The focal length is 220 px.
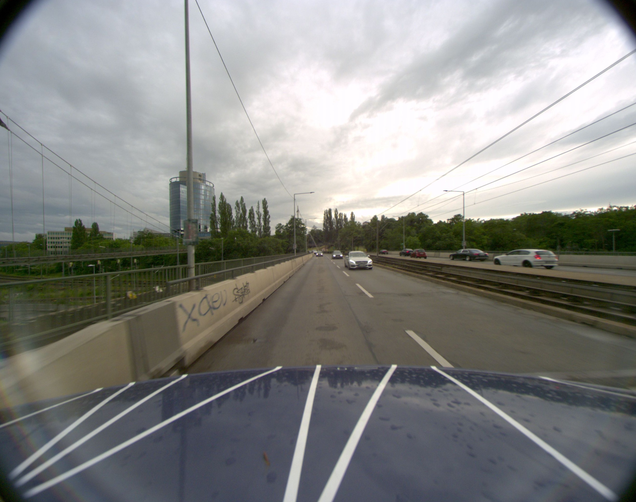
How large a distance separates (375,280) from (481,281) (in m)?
5.38

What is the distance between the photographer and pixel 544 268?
1495 cm

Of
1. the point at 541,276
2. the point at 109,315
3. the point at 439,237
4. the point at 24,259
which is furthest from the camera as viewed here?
the point at 439,237

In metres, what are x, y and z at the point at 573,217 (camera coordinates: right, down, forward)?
(79.88, -11.32, 70.26)

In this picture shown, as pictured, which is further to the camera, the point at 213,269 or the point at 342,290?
the point at 342,290

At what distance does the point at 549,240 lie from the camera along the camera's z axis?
7986cm

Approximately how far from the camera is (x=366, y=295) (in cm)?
849

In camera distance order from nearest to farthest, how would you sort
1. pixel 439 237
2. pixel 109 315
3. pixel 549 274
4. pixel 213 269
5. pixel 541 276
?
pixel 109 315
pixel 213 269
pixel 541 276
pixel 549 274
pixel 439 237

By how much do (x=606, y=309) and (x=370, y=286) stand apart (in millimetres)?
7260

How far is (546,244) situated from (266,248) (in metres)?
90.1

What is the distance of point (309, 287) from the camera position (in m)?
10.1

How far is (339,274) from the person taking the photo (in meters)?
16.0

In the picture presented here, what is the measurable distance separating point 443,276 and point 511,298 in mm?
5439

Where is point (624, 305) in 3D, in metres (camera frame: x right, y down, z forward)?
(8.45, 1.42, 6.17)

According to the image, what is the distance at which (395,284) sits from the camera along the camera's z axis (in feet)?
36.4

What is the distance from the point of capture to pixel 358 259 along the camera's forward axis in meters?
18.8

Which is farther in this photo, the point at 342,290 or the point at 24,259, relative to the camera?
the point at 24,259

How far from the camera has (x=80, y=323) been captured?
15.9ft

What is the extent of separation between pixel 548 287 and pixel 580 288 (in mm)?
1477

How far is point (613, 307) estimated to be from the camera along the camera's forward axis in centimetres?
637

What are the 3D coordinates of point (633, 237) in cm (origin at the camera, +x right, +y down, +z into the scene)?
(9074, -463, 6439)

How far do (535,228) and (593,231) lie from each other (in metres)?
13.8

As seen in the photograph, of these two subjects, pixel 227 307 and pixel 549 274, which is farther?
pixel 549 274
